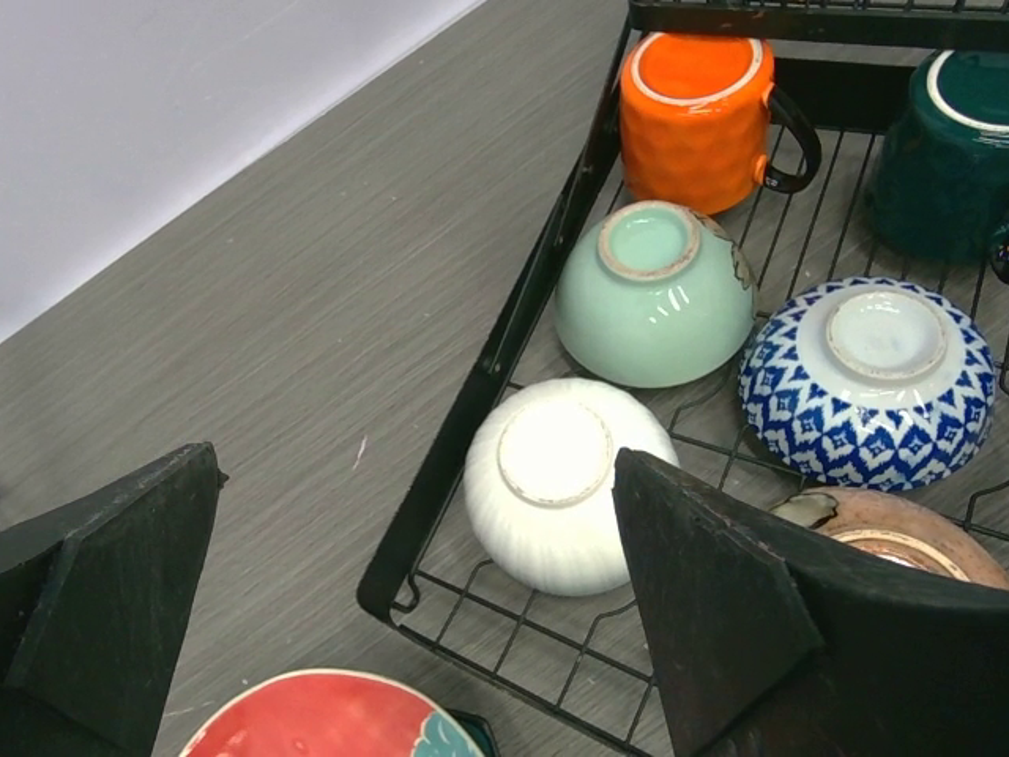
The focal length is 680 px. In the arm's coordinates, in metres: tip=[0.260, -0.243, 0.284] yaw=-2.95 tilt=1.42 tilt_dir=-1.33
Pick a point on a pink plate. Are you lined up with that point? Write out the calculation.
Pink plate: at (316, 713)
Spot straight below the gripper: (562, 654)
Offset right in the image ≈ -0.131 m
Offset up in the image ≈ -0.028 m
Image right, in the arm's axes = (cos(yaw), sin(yaw)) = (cos(-2.95), sin(-2.95)) = (-0.982, -0.190)
Image up, in the arm's axes = (-sin(yaw), cos(yaw)) = (0.190, -0.982)
Move = offset right × image right + offset up × image up = -0.131 × (-0.982, -0.190) + (-0.028) × (0.190, -0.982) = (0.123, 0.052) m
Goal = tip + move = (0.260, -0.243) + (0.123, 0.052) = (0.383, -0.191) m
Distance to move = √(0.123² + 0.052²) = 0.134 m
Lined up (within 0.02 m)? 0.134 ≥ 0.02, so no
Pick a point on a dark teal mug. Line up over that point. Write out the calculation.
Dark teal mug: at (989, 141)
Spot straight below the gripper: (562, 654)
Offset right in the image ≈ 0.228 m
Offset up in the image ≈ 0.187 m
Image right, in the arm's axes = (cos(yaw), sin(yaw)) = (cos(-2.95), sin(-2.95)) = (-0.982, -0.190)
Image up, in the arm's axes = (-sin(yaw), cos(yaw)) = (0.190, -0.982)
Move = offset right × image right + offset up × image up = 0.228 × (-0.982, -0.190) + 0.187 × (0.190, -0.982) = (-0.188, -0.227) m
Goal = tip + move = (0.260, -0.243) + (-0.188, -0.227) = (0.072, -0.470) m
Distance to move = √((-0.188)² + (-0.227)²) = 0.295 m
Lined up already (within 0.02 m)? 0.295 ≥ 0.02, so no
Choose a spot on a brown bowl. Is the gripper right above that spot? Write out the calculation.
Brown bowl: at (874, 521)
Spot straight below the gripper: (562, 654)
Offset right in the image ≈ 0.139 m
Offset up in the image ≈ 0.029 m
Image right, in the arm's axes = (cos(yaw), sin(yaw)) = (cos(-2.95), sin(-2.95)) = (-0.982, -0.190)
Image up, in the arm's axes = (-sin(yaw), cos(yaw)) = (0.190, -0.982)
Move = offset right × image right + offset up × image up = 0.139 × (-0.982, -0.190) + 0.029 × (0.190, -0.982) = (-0.131, -0.055) m
Goal = tip + move = (0.260, -0.243) + (-0.131, -0.055) = (0.129, -0.298) m
Distance to move = √((-0.131)² + (-0.055)²) = 0.142 m
Lined up (within 0.02 m)? 0.142 ≥ 0.02, so no
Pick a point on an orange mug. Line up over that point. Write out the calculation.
Orange mug: at (702, 98)
Spot straight below the gripper: (562, 654)
Offset right in the image ≈ 0.120 m
Offset up in the image ≈ 0.259 m
Image right, in the arm's axes = (cos(yaw), sin(yaw)) = (cos(-2.95), sin(-2.95)) = (-0.982, -0.190)
Image up, in the arm's axes = (-sin(yaw), cos(yaw)) = (0.190, -0.982)
Move = offset right × image right + offset up × image up = 0.120 × (-0.982, -0.190) + 0.259 × (0.190, -0.982) = (-0.069, -0.277) m
Goal = tip + move = (0.260, -0.243) + (-0.069, -0.277) = (0.191, -0.520) m
Distance to move = √((-0.069)² + (-0.277)²) = 0.285 m
Lined up already (within 0.02 m)? 0.285 ≥ 0.02, so no
